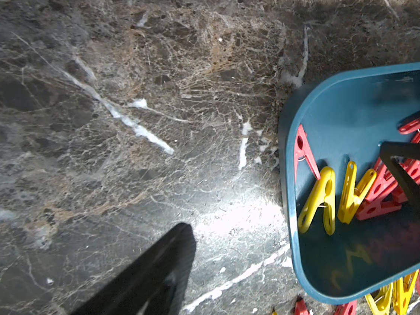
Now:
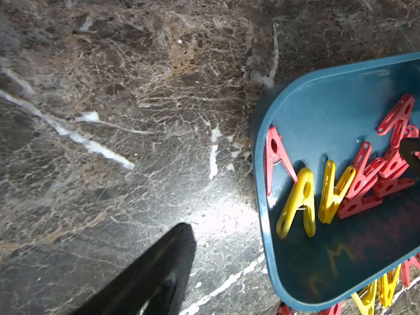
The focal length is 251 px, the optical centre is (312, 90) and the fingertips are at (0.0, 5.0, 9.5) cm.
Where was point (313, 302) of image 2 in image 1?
[333, 295]
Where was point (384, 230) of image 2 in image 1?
[402, 236]
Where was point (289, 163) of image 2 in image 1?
[313, 160]
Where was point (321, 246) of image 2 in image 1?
[340, 245]
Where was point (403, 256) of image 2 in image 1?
[419, 263]
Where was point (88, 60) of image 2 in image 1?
[142, 53]
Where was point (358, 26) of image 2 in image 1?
[385, 33]
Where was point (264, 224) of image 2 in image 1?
[292, 215]
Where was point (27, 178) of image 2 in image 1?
[84, 154]
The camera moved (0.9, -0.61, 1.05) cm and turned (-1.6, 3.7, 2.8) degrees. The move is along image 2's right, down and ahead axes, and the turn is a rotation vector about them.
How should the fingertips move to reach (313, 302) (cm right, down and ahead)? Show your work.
Same point in image 1: (333, 295)
Lens distortion: small
Corrected for the turn = (333, 295) rotated by (1.6, -3.7, -2.8) degrees = (326, 282)
Parallax in y = 282 - 302 = -20 px
Pixels from centre = 282 - 90 = 192 px
Depth = (focal length * move down - pixels from centre * move ahead) / parallax = (251 * (-0.61) - 192 * 1.05) / (-20) = (-153.11 - 201.6) / (-20) = -354.71 / (-20) = 17.7 cm
Right of the camera ~ 0.1 cm
Down from the camera ~ 14.0 cm
Offset = (right, down, depth) - fingertips = (0.1, 14.0, 17.7) - (0.0, 5.0, 9.5) = (0.1, 9.0, 8.2) cm
Would the fingertips close on that exact spot? no
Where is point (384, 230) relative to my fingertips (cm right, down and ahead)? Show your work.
Same point in image 1: (402, 236)
Lens distortion: small, but non-square pixels can throw off triangulation
Depth by eye ~ 24.0 cm
Right of the camera ~ 6.9 cm
Down from the camera ~ 12.6 cm
Offset = (right, down, depth) - fingertips = (6.9, 12.6, 24.0) - (0.0, 5.0, 9.5) = (6.9, 7.6, 14.5) cm
Would the fingertips close on that exact spot? no
